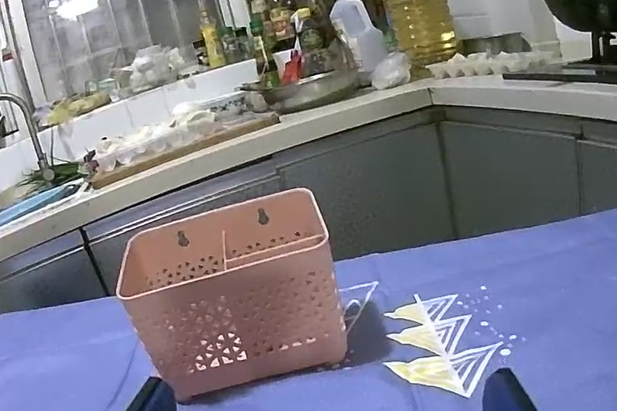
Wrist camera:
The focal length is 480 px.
The pink perforated utensil holder at (233,308) has a width of 16.0 cm.
The range from the camera to the blue patterned tablecloth at (596,320) is 34.3 cm.
The vector from the pink perforated utensil holder at (233,308) to the blue patterned tablecloth at (596,320) has a length of 28.8 cm.
